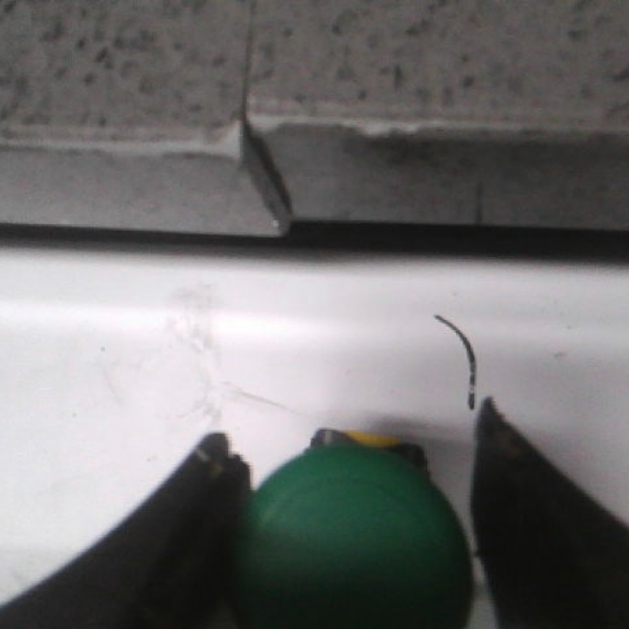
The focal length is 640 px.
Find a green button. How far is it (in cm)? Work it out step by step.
Pixel: (351, 544)
Opposite edges: (239, 537), (464, 537)
Size in pixels = 464 - 239 = 225 px
True size ≈ 3.6 cm
Distance = focal length · true size / size in pixels = 640 · 3.6 / 225 = 10.2 cm
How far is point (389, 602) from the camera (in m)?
0.098
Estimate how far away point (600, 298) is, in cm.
18.3
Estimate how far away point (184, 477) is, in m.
0.095
